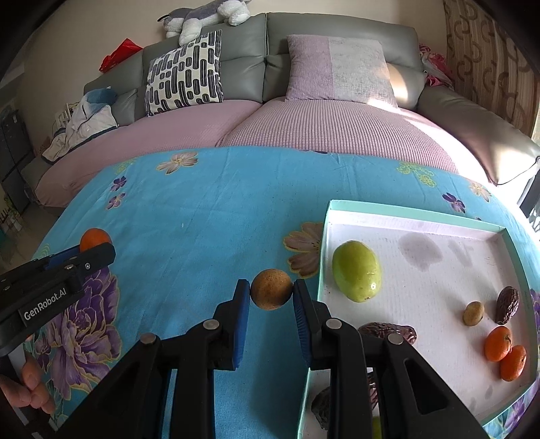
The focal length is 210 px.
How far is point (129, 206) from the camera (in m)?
0.279
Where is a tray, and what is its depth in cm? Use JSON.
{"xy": [441, 262], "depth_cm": 16.7}
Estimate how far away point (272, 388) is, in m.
0.120
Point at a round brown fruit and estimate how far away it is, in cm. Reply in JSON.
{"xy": [270, 291], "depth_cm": 11.6}
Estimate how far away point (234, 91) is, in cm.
75.5
